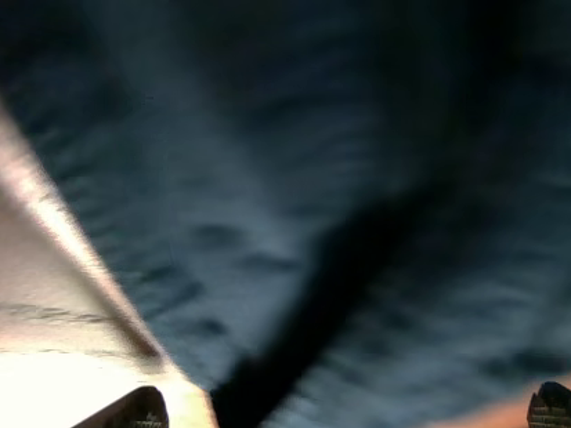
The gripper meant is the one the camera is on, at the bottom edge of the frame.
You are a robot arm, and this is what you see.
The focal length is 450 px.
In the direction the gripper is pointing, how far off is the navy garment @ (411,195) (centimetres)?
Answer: 0.8 centimetres
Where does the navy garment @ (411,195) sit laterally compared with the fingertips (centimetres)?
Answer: right 1.2 centimetres
